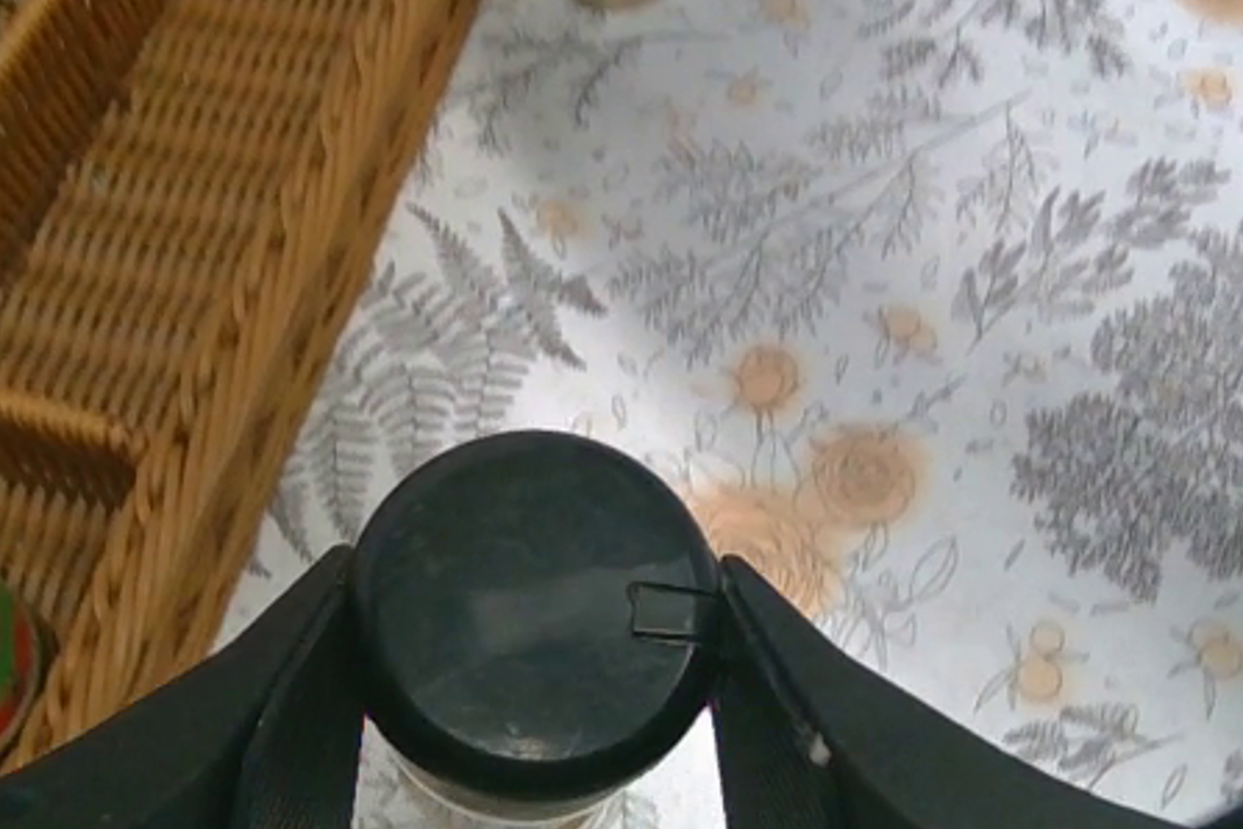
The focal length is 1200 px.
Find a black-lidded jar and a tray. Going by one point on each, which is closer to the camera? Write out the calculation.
Black-lidded jar: pixel (535, 571), depth ~ 12.6 cm
Tray: pixel (59, 326), depth ~ 34.0 cm
Depths: 12.6 < 34.0
Closer: black-lidded jar
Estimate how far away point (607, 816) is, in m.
0.284
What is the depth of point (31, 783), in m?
0.080
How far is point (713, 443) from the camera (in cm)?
33.0
